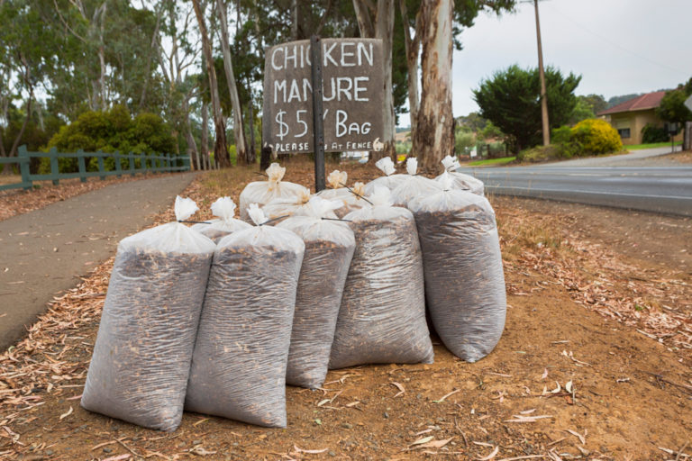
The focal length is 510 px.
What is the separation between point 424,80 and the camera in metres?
7.90

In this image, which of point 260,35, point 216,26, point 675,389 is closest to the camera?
point 675,389

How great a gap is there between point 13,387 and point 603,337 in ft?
10.8

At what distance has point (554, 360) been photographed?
2.77 metres

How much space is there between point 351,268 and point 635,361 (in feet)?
5.55

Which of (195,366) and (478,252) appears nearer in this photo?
(195,366)

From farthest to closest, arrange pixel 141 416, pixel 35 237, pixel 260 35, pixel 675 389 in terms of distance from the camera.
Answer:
pixel 260 35, pixel 35 237, pixel 675 389, pixel 141 416

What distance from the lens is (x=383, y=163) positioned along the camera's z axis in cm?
330

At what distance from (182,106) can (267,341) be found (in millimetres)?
32807

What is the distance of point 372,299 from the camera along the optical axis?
8.63ft

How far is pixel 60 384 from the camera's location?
2545mm

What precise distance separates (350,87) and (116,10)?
32533mm

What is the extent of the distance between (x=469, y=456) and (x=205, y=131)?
1317 inches

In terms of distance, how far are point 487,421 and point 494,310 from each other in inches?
29.1

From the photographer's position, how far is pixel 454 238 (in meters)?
2.72

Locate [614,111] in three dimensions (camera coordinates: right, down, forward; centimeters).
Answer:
(2176, -969, 4100)

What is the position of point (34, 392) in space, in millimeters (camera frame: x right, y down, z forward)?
(-1522, 790, 2469)

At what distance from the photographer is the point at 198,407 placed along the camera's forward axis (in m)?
2.23

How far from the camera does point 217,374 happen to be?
7.10 feet

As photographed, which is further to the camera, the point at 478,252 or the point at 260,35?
the point at 260,35

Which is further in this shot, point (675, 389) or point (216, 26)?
point (216, 26)

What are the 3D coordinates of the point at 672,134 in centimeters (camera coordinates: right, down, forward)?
(1579, -464, 2442)

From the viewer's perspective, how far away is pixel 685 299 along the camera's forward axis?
4215 millimetres
